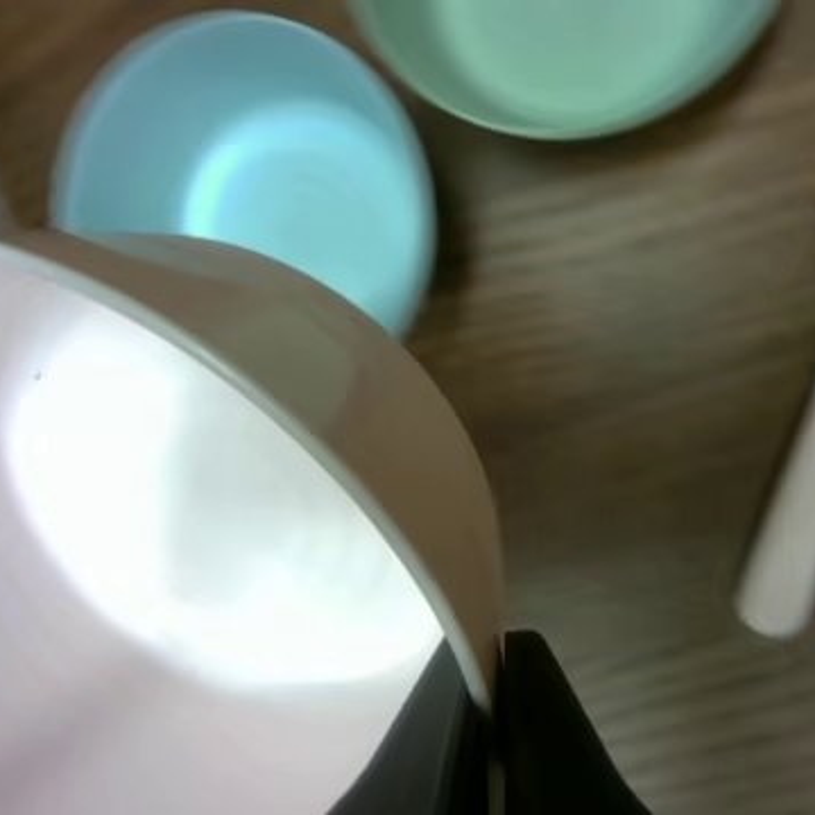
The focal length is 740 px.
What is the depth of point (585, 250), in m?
0.241
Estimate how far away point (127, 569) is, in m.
0.142
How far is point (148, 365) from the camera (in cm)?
13.2
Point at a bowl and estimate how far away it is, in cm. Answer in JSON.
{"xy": [243, 146], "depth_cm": 25.9}
